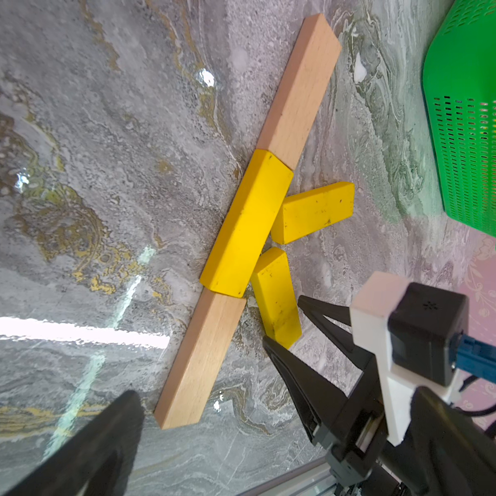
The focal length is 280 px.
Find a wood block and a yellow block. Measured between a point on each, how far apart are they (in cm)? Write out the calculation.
Wood block: at (301, 86), depth ≈ 18.1 cm
Yellow block: at (248, 224), depth ≈ 18.1 cm
Difference across the image ≈ 9.1 cm
Depth difference = 18.1 - 18.1 = 0.0 cm
Total distance = √(difference across the image² + depth difference²) = √(9.1² + 0.0²) = 9.1 cm
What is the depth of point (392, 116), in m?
0.296
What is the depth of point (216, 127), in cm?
16.5
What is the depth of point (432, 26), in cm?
30.3
